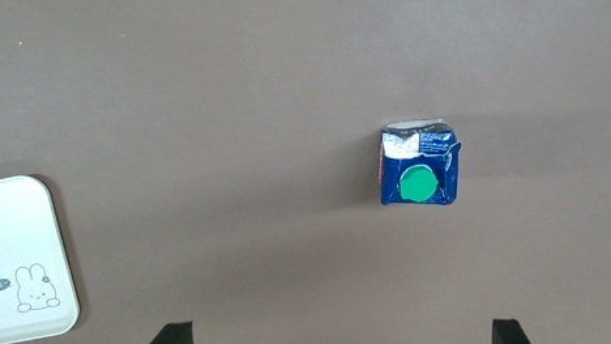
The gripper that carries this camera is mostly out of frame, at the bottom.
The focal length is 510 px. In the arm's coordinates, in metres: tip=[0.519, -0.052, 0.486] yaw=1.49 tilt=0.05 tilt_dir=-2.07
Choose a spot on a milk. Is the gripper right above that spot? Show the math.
Milk: pixel (419, 164)
Where the gripper would land: (383, 155)
Offset right in the picture: about 0.038 m
Offset up in the picture: about 0.014 m
Picture right, in the arm's axes = (cos(yaw), sin(yaw)) = (cos(1.49), sin(1.49)) = (0.081, 0.997)
Picture up, in the arm's axes = (-sin(yaw), cos(yaw)) = (-0.997, 0.081)
Move = offset right * picture right + offset up * picture up = 0.038 * (0.081, 0.997) + 0.014 * (-0.997, 0.081) = (-0.011, 0.039) m
Target = tip + move = (0.519, -0.052) + (-0.011, 0.039) = (0.508, -0.013) m
Length of the move = sqrt((-0.011)^2 + 0.039^2) = 0.041 m
Lined up (within 0.02 m)? 0.041 >= 0.02, so no
